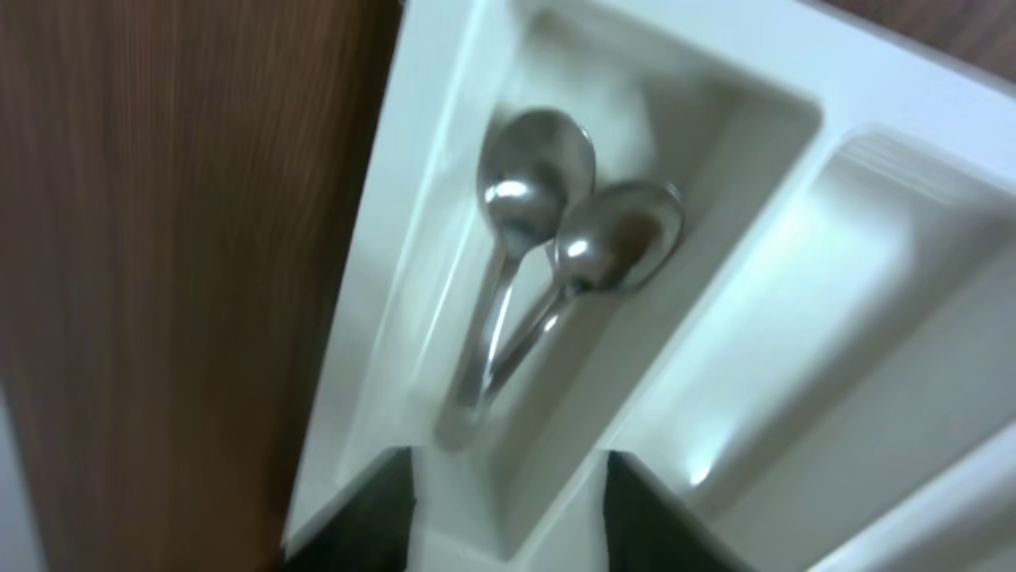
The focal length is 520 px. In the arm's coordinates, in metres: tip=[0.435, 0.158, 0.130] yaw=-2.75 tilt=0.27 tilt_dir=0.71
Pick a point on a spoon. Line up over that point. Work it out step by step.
Spoon: at (619, 232)
Going straight down, the gripper lands at: (585, 226)
Error right in the picture ~ 0.013 m
Error up in the picture ~ 0.000 m
Picture right, in the arm's axes = (cos(yaw), sin(yaw)) = (cos(-2.75), sin(-2.75)) = (-0.924, -0.382)
Picture up, in the arm's axes = (-sin(yaw), cos(yaw)) = (0.382, -0.924)
Move = error right * picture right + error up * picture up = 0.013 * (-0.924, -0.382) + 0.000 * (0.382, -0.924) = (-0.012, -0.005) m
New position = tip + move = (0.435, 0.158) + (-0.012, -0.005) = (0.423, 0.153) m
Length of the move = sqrt((-0.012)**2 + (-0.005)**2) = 0.013 m
Lined up before moving (within 0.02 m)? 0.013 < 0.02, so yes
